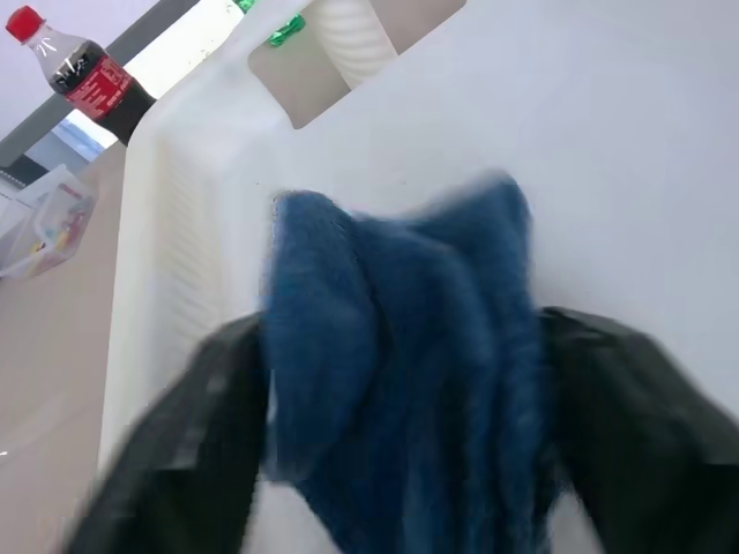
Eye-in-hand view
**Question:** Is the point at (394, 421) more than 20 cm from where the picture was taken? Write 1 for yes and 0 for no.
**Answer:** 0

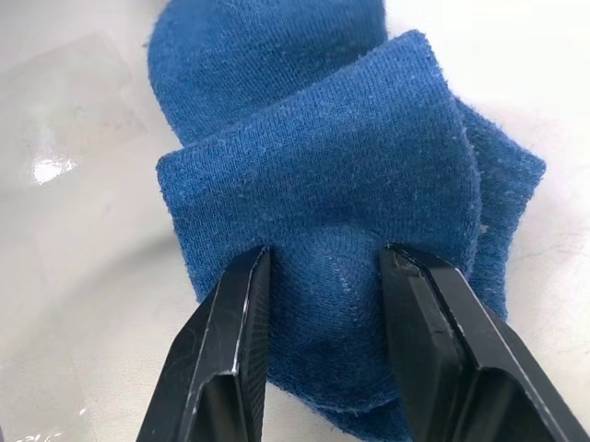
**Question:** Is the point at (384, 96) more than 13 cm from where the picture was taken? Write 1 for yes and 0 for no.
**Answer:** 0

